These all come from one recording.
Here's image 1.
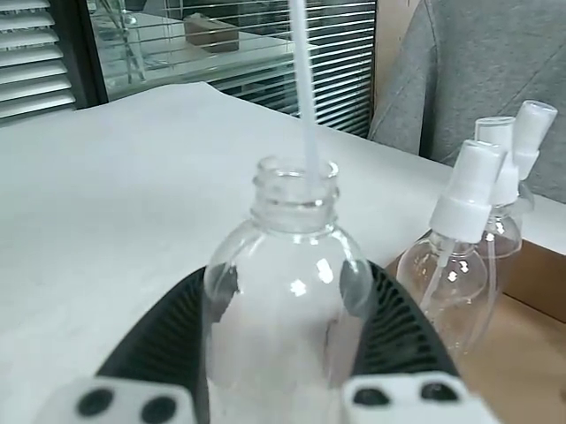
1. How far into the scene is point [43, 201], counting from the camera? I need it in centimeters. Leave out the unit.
40.8
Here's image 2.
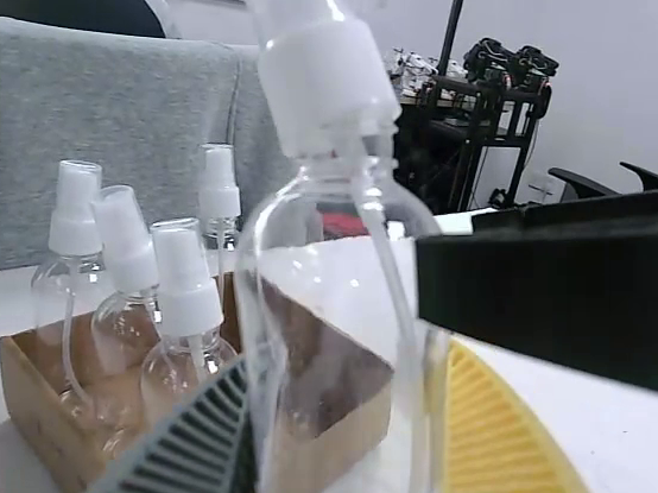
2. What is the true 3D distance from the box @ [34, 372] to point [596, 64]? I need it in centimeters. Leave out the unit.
216.4
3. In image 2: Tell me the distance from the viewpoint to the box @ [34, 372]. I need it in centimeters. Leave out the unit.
25.8
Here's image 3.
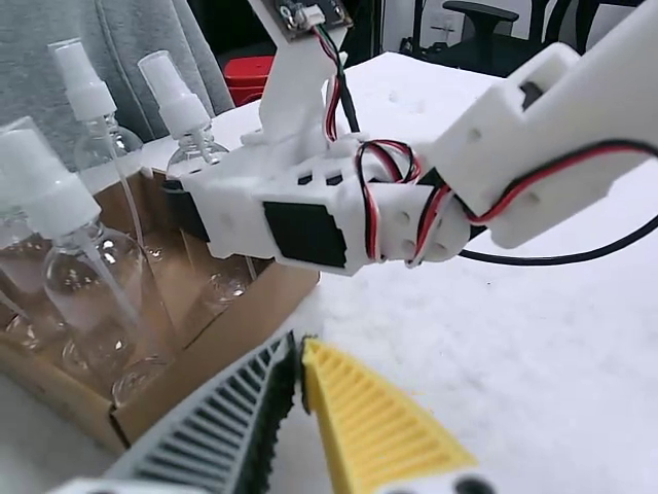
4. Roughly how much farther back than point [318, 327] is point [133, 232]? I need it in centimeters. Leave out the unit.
4.9
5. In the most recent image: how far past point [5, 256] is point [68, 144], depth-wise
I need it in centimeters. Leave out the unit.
22.6
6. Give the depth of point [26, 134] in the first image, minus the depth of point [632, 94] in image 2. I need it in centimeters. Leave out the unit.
-132.2
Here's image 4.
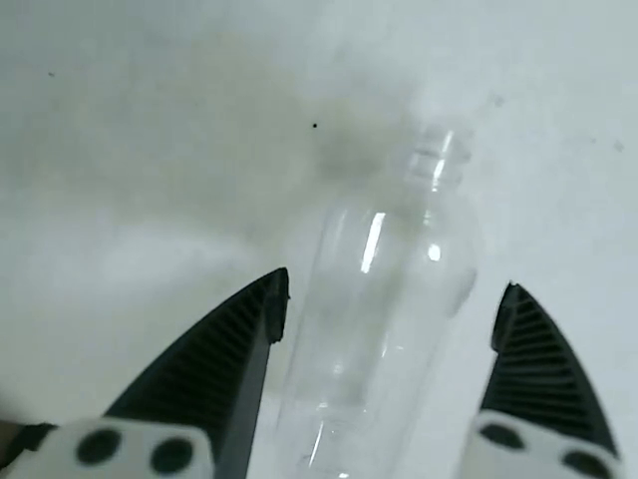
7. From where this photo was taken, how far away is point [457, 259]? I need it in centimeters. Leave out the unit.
16.5
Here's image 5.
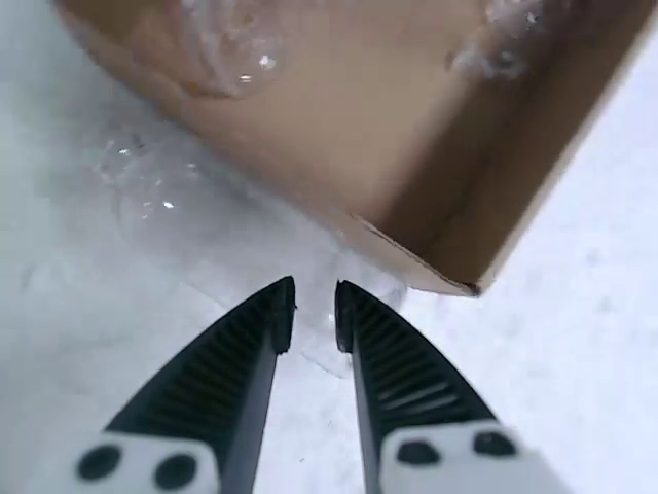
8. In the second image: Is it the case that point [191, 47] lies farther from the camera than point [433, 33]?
no
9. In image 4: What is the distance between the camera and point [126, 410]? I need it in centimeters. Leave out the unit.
8.4
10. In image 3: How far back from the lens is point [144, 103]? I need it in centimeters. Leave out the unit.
48.3
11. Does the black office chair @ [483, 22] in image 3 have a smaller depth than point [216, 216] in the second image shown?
no
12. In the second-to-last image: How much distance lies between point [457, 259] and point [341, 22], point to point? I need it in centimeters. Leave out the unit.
9.0
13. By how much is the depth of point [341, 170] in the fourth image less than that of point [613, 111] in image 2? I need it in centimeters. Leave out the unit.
178.2
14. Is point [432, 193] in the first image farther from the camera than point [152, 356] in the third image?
yes
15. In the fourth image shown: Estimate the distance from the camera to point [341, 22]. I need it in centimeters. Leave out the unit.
13.8
